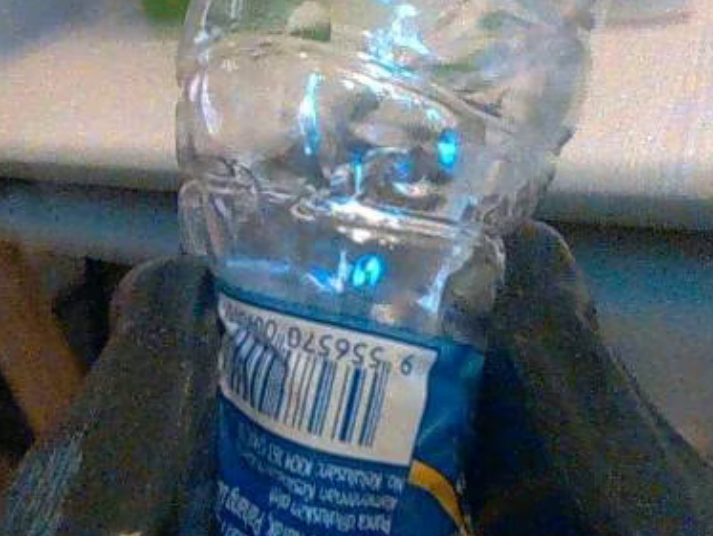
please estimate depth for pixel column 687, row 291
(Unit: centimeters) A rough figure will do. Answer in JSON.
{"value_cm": 31}
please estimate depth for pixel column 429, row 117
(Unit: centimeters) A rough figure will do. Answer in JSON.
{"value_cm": 8}
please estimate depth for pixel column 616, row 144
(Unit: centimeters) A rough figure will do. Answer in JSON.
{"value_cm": 30}
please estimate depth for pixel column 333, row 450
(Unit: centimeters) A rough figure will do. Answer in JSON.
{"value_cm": 7}
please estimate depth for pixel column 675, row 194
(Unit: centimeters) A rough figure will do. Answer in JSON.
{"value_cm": 27}
